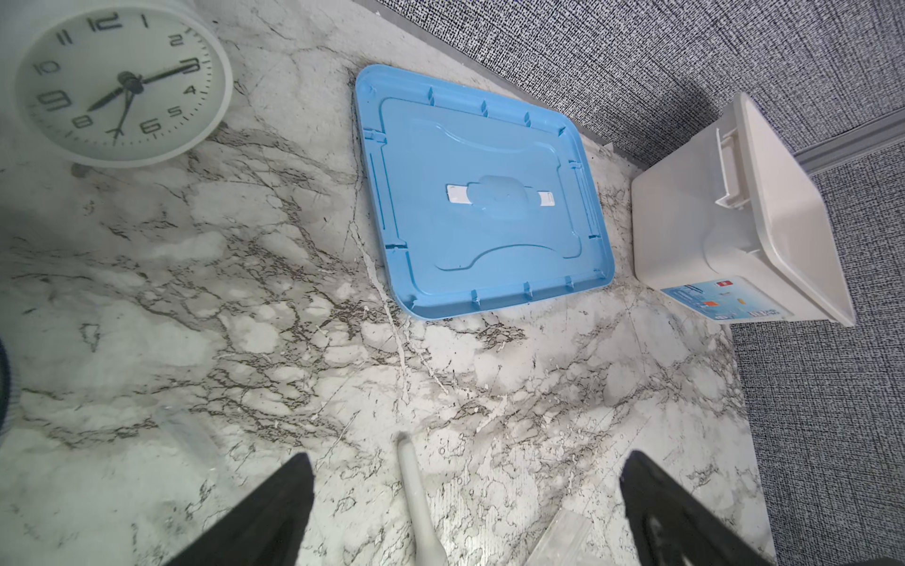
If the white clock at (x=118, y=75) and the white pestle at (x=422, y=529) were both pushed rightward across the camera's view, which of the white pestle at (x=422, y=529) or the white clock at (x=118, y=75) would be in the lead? the white pestle
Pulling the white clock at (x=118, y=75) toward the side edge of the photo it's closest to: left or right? left
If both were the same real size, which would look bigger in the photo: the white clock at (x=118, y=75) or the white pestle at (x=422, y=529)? the white clock
